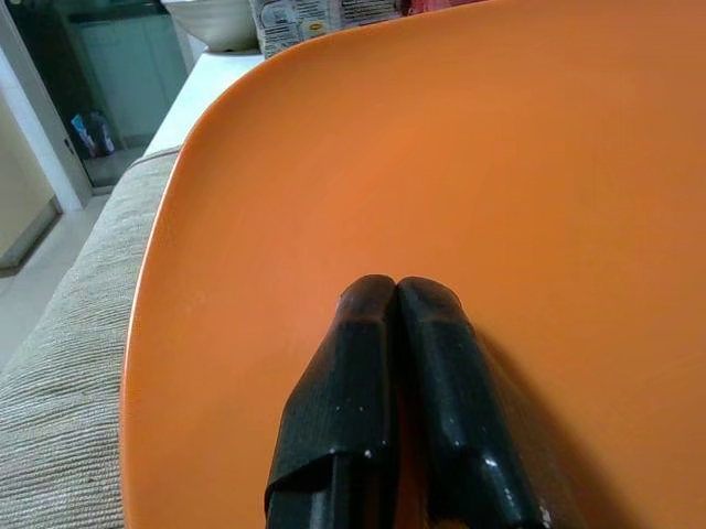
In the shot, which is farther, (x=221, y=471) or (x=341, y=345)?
(x=221, y=471)

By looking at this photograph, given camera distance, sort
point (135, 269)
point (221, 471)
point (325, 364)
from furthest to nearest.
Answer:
point (135, 269), point (221, 471), point (325, 364)

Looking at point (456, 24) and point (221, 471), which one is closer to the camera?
point (221, 471)

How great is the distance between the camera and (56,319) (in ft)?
0.490

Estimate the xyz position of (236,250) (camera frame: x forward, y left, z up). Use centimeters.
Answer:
(13.3, 3.6, 0.4)

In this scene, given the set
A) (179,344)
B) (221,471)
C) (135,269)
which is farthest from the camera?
(135,269)

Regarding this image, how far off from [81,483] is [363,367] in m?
0.078

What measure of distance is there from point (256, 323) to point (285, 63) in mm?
110

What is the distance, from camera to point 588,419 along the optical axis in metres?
0.087

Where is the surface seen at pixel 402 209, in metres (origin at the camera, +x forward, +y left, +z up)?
(0.134, -0.013, 0.016)

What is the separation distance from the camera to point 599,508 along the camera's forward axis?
0.076 meters

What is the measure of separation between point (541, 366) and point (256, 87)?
138 mm

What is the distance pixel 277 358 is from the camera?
0.353 ft

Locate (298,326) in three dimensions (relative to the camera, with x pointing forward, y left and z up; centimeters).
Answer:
(11.2, 1.5, -1.6)

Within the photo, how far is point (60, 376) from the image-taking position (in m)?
0.125

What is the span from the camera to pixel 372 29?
17.9cm

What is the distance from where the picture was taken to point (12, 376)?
131mm

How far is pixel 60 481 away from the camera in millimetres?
99

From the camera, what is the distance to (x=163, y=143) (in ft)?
0.985

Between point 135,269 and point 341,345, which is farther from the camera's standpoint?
point 135,269

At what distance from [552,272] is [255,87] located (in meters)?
0.124

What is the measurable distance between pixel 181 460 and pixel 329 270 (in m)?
0.058

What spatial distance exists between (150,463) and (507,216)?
110 mm
